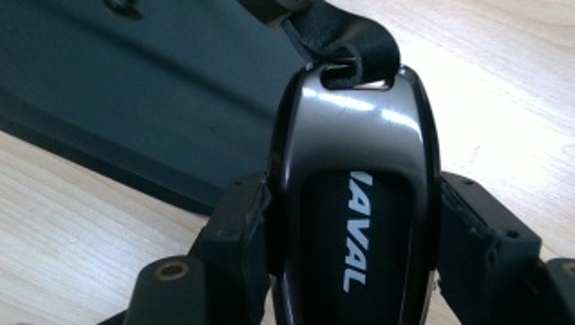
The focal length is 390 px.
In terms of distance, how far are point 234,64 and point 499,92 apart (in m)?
0.175

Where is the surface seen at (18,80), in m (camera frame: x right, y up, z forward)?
(-0.188, 0.057, 0.291)

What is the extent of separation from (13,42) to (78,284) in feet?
0.578

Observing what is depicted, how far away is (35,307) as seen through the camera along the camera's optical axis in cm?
29.2

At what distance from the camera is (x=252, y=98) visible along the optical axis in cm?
26.7

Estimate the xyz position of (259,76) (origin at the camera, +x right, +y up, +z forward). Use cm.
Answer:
(-1.8, 5.7, 26.7)

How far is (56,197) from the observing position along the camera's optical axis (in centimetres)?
28.9

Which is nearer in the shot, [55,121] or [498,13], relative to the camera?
[498,13]

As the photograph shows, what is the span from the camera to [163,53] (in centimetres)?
27.5

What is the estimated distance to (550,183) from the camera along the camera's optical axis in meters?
0.242

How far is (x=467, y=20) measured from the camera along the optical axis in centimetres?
24.9

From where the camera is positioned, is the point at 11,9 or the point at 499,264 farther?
the point at 11,9

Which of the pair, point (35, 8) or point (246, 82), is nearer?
point (246, 82)

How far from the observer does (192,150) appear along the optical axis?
274 mm

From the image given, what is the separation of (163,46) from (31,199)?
0.476ft

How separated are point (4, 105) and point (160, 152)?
4.66 inches

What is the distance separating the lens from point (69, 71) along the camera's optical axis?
0.937 feet
